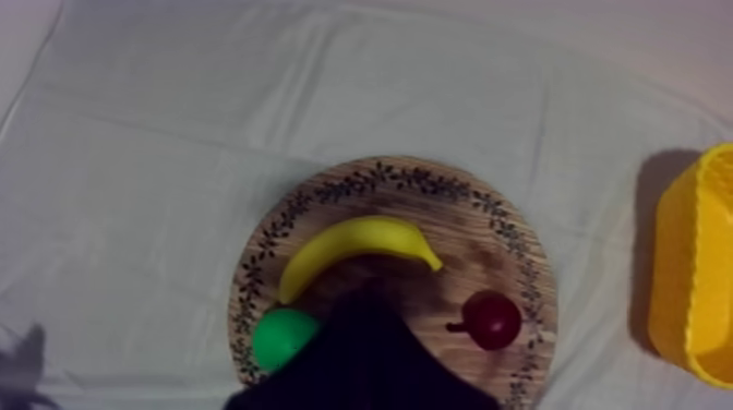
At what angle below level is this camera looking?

77 deg

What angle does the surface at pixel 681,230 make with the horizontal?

80 deg

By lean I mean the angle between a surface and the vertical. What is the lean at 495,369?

77 deg

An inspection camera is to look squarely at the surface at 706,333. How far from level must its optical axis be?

89 deg

